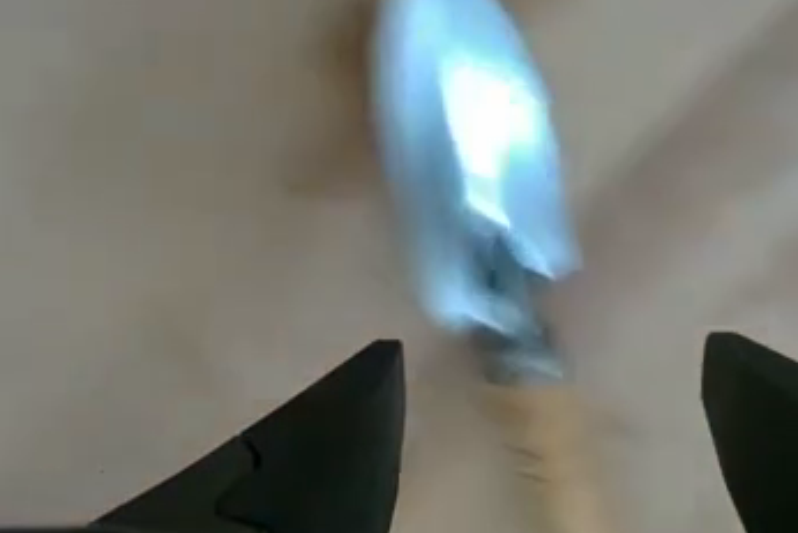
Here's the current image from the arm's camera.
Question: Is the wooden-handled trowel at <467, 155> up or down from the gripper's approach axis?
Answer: up

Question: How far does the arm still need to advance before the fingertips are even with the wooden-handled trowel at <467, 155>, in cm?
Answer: 3.2 cm

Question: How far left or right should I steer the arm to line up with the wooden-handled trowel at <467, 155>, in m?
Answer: 0.012 m left

